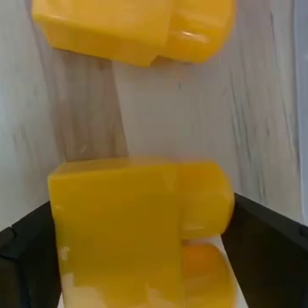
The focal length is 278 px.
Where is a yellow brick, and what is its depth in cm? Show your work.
Pixel: (134, 227)
Edge pixels: (56, 232), (223, 232)
Apparent span = 223 - 56 = 167 px
Physical span ~ 5.2 cm
Distance from the camera = focal length * physical span / apparent span = 278 * 5.2 / 167 = 8.7 cm
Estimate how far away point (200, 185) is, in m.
0.09
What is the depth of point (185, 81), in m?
0.11
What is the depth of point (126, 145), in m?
0.11
